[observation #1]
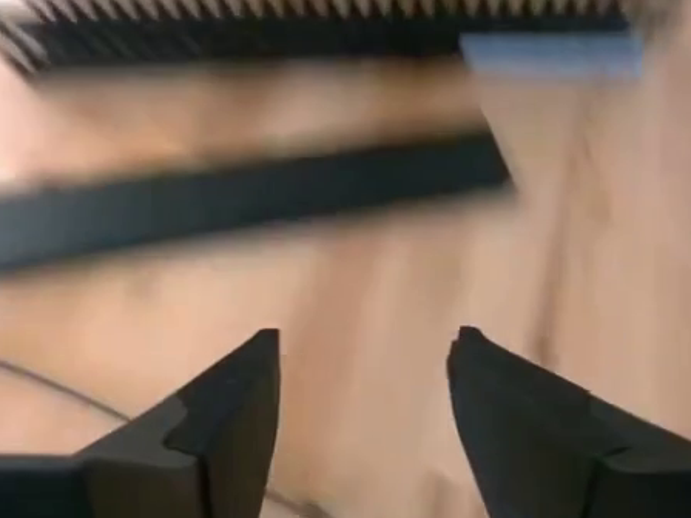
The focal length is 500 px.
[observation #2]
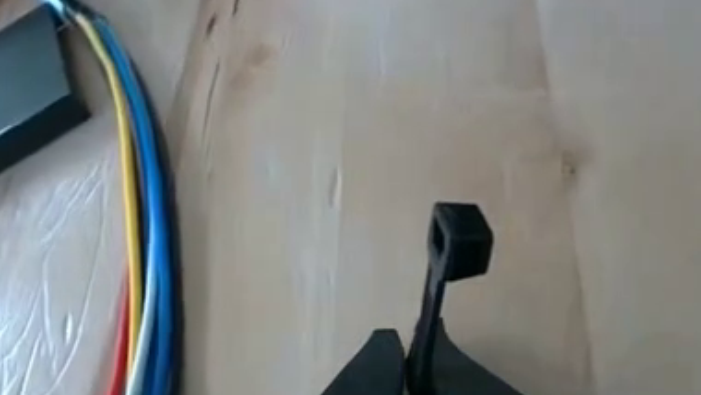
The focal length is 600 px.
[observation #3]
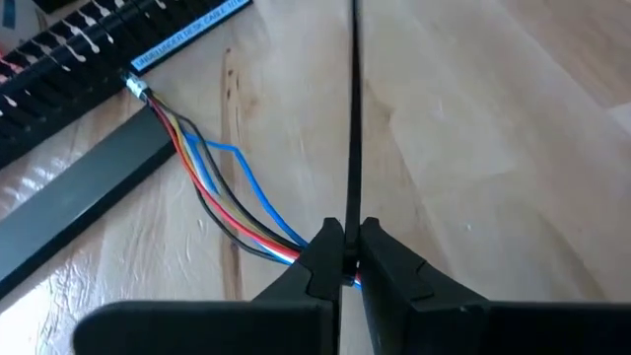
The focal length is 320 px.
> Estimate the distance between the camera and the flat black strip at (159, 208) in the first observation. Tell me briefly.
Maybe 10.3 inches.
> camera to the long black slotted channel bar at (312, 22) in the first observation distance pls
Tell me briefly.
Approximately 11.5 inches.
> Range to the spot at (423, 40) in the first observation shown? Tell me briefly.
Approximately 12.1 inches.
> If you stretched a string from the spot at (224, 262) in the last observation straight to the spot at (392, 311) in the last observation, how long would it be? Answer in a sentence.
I get 4.5 inches.
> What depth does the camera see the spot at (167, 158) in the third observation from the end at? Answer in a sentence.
It's roughly 11.0 inches from the lens.
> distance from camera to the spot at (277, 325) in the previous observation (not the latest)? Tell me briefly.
4.1 inches.
